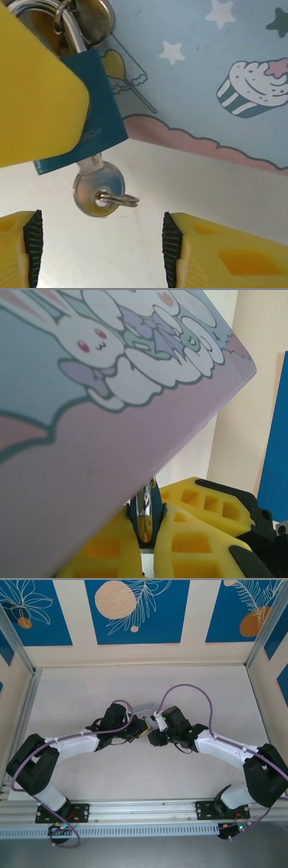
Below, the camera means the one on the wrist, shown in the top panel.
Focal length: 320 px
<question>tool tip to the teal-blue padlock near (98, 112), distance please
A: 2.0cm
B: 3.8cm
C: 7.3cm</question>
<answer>B: 3.8cm</answer>
